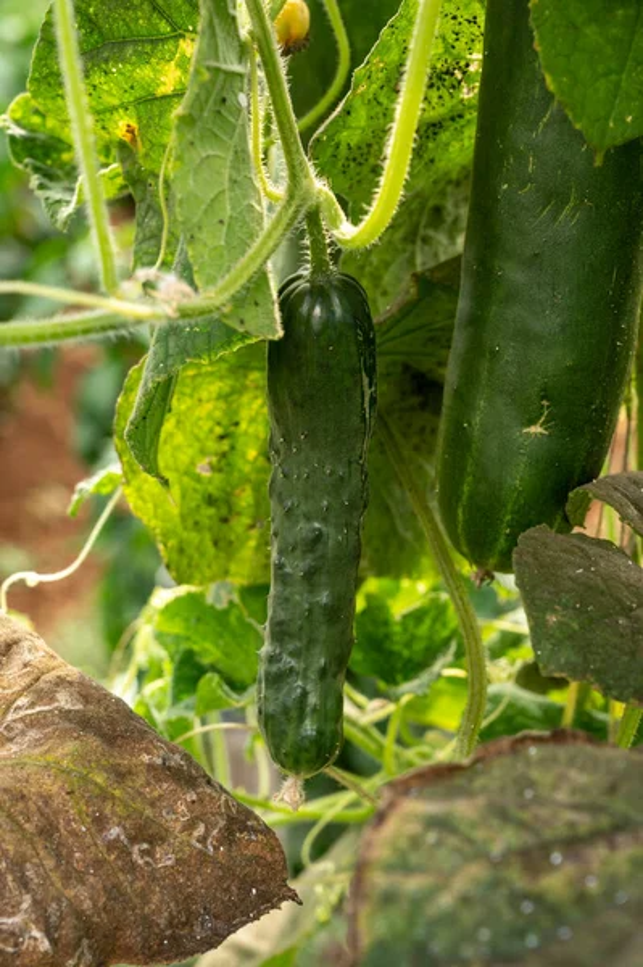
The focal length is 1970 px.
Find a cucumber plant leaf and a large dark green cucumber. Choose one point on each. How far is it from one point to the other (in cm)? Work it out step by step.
Cucumber plant leaf: pixel (207, 471), depth ≈ 78.3 cm
Large dark green cucumber: pixel (316, 513), depth ≈ 65.0 cm
Gap in the image plane ≈ 4.6 cm
Depth gap = 78.3 − 65.0 = 13.3 cm
Distance = √(gap in the image plane² + depth gap²) = √(4.6² + 13.3²) = 14.1 cm
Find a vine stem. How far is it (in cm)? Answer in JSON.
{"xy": [455, 593], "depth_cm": 71.8}
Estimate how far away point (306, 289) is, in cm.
64.6
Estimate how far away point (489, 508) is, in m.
0.678
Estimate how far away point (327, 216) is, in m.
0.617
